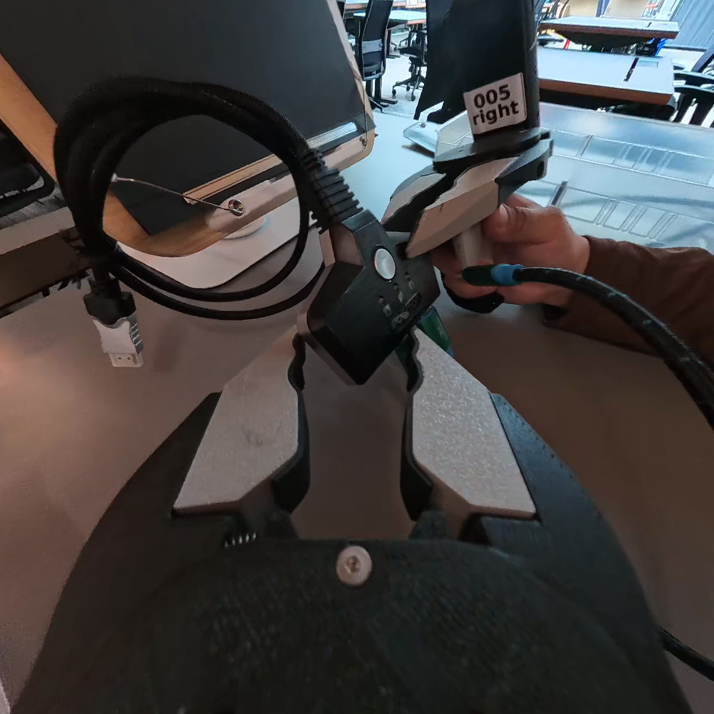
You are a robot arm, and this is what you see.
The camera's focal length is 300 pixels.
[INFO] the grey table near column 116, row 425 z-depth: 211 mm
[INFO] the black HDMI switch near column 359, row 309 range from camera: 124 mm
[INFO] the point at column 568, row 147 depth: 417 mm
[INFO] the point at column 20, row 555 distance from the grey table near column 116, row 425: 78 mm
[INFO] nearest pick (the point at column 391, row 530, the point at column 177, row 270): the point at column 391, row 530
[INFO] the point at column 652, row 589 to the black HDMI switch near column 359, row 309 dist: 214 mm
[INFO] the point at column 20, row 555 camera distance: 162 mm
